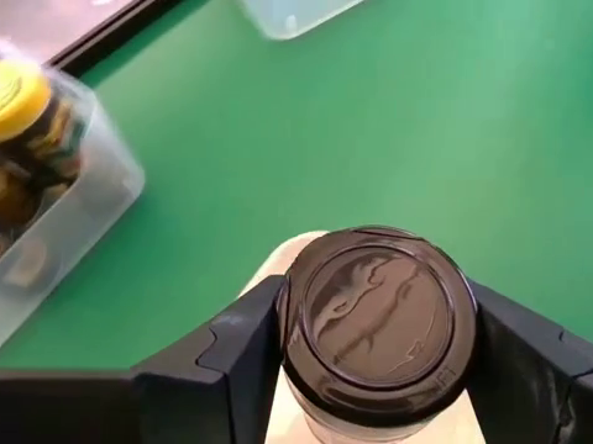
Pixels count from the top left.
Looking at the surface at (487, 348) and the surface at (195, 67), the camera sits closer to the surface at (487, 348).
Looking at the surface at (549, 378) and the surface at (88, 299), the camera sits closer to the surface at (549, 378).
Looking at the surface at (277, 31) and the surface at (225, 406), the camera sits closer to the surface at (225, 406).
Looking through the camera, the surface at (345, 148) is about 31.6 centimeters away.
